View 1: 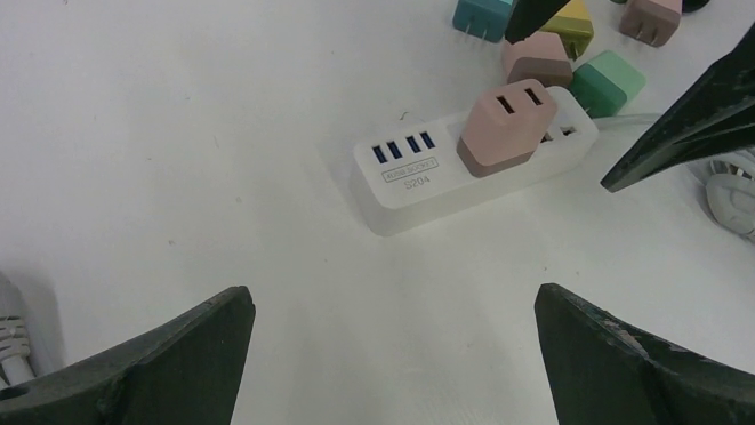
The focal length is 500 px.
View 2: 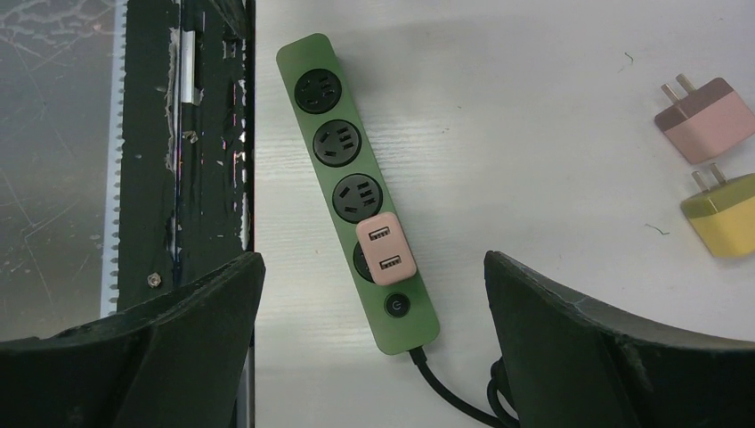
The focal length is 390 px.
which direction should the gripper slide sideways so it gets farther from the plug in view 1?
Left
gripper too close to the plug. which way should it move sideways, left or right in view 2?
Left
